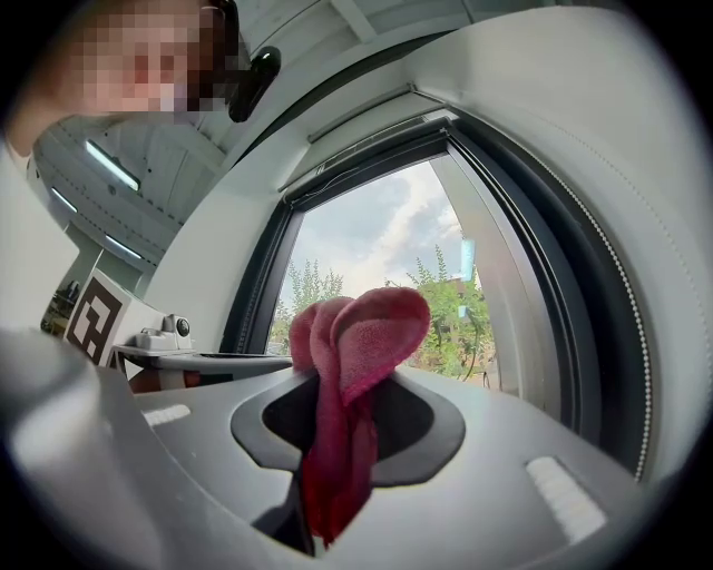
Give me the depth of the surface at 509,229. Give it in millimeters. Reply in plain English. -> Its depth is about 225 millimetres.
Find the depth of the surface at 361,177. Give it in millimeters. Reply in plain English. -> The camera is 556 millimetres from the surface at 361,177.
how far apart the surface at 364,359 and the surface at 361,177
Give it in millimeters. Reply in plain English. -> My estimate is 634 millimetres.
Using depth, how far is the surface at 272,316 from the surface at 509,229? Give it in millimeters. Reply in plain English. -> 645 millimetres
Is the surface at 272,316 out past 300 millimetres from the camera? True or false? -> true
What is the distance between the surface at 360,356 and the surface at 218,163, measured point to point? Give it in millimeters. Reply in plain English. -> Roughly 2130 millimetres in a straight line.
